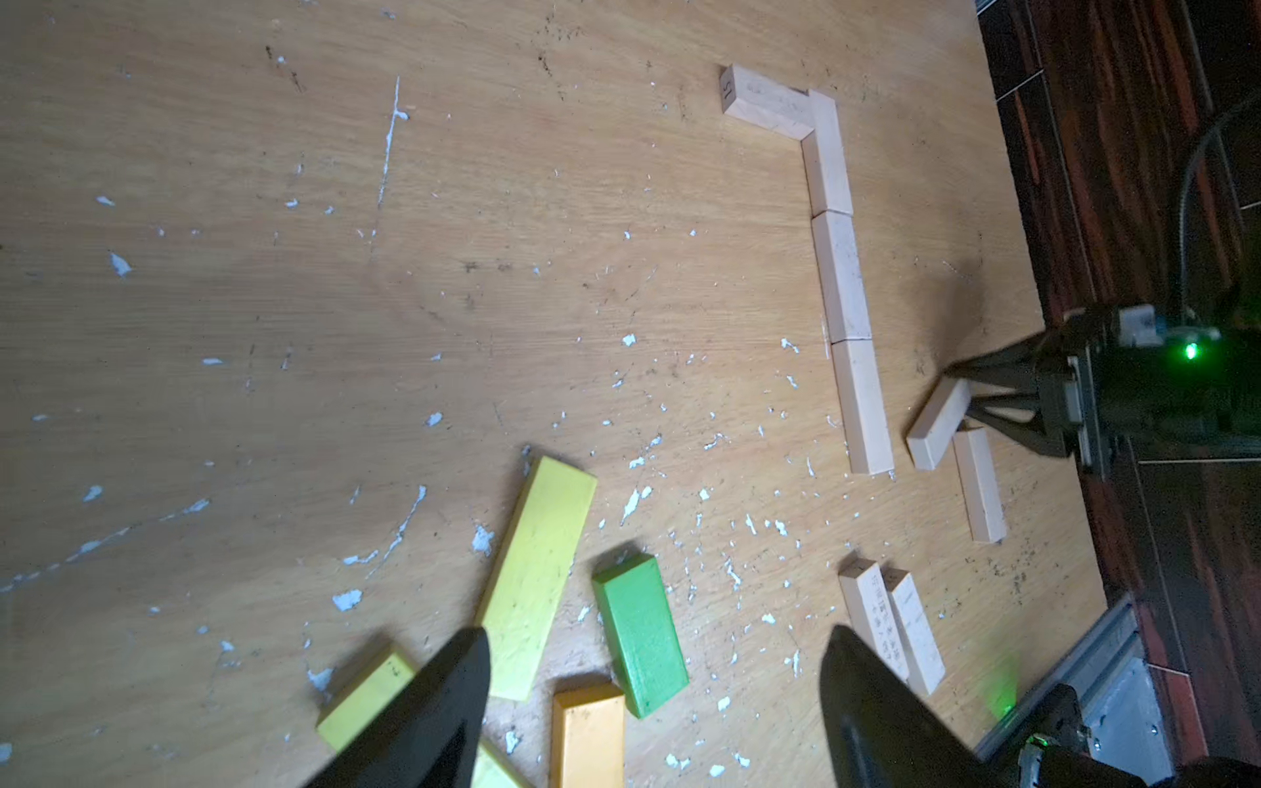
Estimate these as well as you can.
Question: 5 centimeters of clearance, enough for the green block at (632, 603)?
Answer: Yes

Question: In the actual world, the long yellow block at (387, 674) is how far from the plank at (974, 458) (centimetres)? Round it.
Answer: Approximately 43 centimeters

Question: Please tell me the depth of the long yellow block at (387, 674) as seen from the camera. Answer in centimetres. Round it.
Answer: Approximately 16 centimeters

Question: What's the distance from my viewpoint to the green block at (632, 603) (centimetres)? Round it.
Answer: Approximately 21 centimeters

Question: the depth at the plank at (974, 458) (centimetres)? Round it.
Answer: Approximately 38 centimeters

